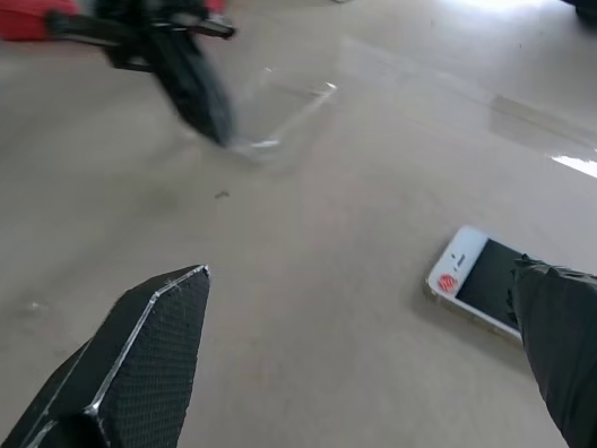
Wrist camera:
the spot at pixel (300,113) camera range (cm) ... 32.0
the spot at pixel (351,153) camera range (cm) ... 29.1
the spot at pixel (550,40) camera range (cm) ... 40.5
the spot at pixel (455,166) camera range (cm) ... 28.2
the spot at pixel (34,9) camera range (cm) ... 36.0
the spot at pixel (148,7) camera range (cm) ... 24.6
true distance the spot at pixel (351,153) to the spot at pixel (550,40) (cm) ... 26.0
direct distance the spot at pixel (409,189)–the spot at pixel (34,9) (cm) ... 32.3
